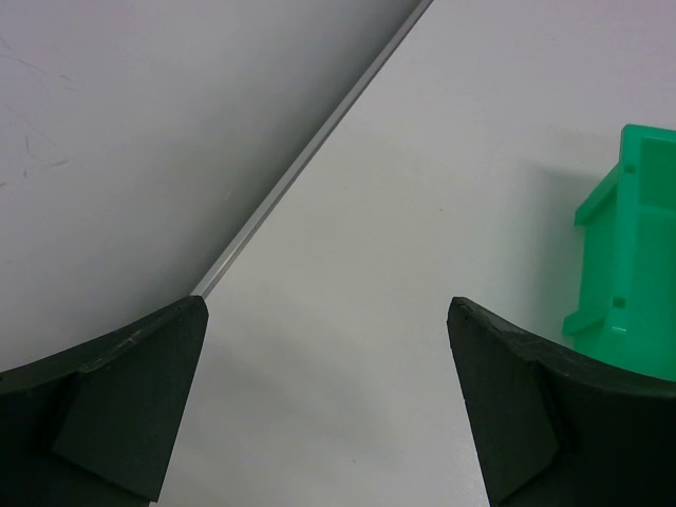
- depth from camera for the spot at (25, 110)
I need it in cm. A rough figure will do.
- 25 centimetres.
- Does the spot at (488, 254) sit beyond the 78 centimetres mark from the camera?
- No.
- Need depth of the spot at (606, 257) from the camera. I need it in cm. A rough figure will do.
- 26 centimetres.
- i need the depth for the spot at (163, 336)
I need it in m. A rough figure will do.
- 0.11 metres.
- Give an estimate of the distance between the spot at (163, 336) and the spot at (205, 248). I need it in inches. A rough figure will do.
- 14 inches.
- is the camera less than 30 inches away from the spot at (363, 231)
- Yes.
